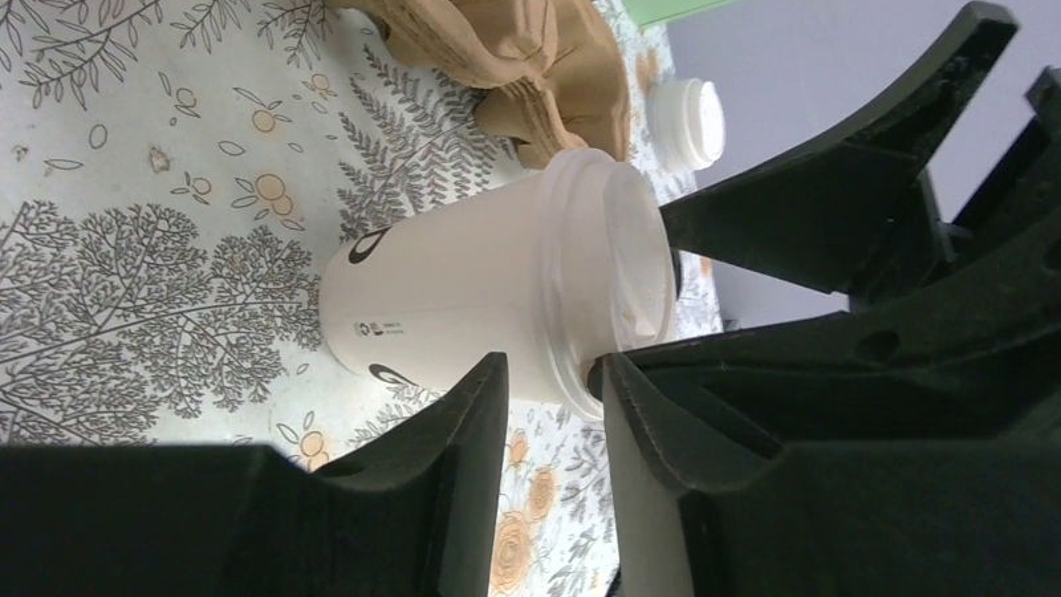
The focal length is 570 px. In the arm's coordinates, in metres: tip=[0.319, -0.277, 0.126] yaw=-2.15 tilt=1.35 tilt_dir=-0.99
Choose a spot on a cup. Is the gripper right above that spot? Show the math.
Cup: pixel (521, 272)
Spot straight below the gripper: (556, 356)
Gap right in the picture ≈ 0.000 m
Gap up in the picture ≈ 0.024 m
Picture right, in the arm's axes = (cos(yaw), sin(yaw)) = (cos(-2.15), sin(-2.15)) = (-0.547, -0.837)
Picture up, in the arm's axes = (-sin(yaw), cos(yaw)) = (0.837, -0.547)
Move = gap right * picture right + gap up * picture up = 0.000 * (-0.547, -0.837) + 0.024 * (0.837, -0.547) = (0.020, -0.013) m
Goal = tip + move = (0.319, -0.277) + (0.020, -0.013) = (0.339, -0.290) m
Distance to move = sqrt(0.020^2 + (-0.013)^2) = 0.024 m
Lined up (within 0.02 m)? 0.024 >= 0.02, so no
